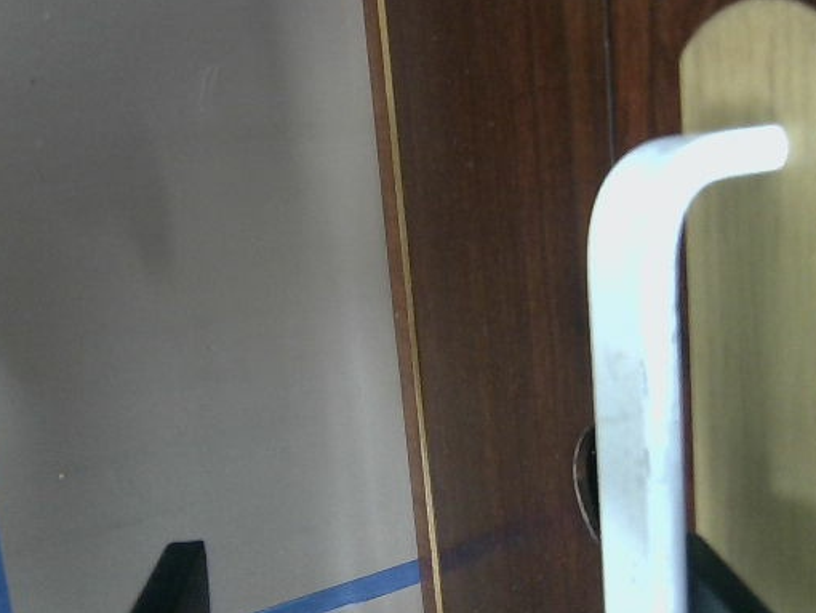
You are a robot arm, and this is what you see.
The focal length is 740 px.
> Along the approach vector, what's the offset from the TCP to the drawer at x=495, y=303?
6.0 centimeters.
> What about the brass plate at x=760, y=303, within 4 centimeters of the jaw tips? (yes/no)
No.
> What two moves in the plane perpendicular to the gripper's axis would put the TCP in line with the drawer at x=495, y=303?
Right by 2.3 centimeters, then up by 4.7 centimeters.
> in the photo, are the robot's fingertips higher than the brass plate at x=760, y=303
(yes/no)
No.
